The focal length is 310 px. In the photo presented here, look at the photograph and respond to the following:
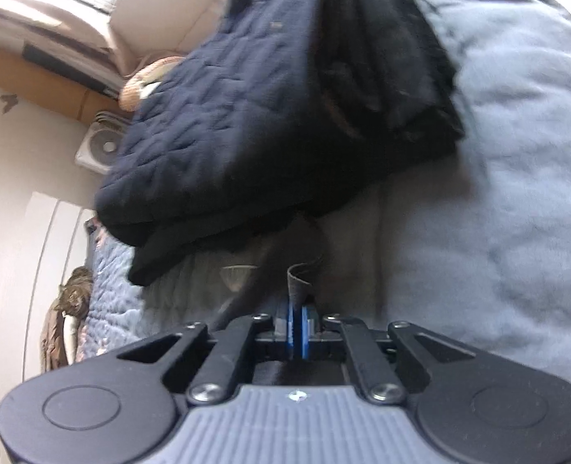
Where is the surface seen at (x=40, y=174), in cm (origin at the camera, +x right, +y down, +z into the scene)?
(-147.7, -33.9, 137.8)

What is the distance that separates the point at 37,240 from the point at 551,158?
190.1 centimetres

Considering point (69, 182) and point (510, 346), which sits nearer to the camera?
point (510, 346)

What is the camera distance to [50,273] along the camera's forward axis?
1.287 meters

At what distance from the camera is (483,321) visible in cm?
7.9

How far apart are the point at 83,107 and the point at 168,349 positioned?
1.909 meters

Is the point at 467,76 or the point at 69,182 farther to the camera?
the point at 69,182

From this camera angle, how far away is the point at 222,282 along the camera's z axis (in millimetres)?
209

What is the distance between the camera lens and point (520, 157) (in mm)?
82

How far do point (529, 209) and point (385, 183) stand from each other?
6.5 cm

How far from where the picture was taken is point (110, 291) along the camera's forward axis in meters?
0.587

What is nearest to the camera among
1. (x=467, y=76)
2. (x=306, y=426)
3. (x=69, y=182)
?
(x=306, y=426)

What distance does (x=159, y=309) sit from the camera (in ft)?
0.975

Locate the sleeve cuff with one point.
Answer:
[300,283]

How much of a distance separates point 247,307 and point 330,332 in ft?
0.224

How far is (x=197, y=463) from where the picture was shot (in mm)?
38

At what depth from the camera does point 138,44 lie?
112.9 centimetres

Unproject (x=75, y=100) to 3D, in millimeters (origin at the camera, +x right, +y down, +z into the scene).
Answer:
(-1227, -758, 1345)
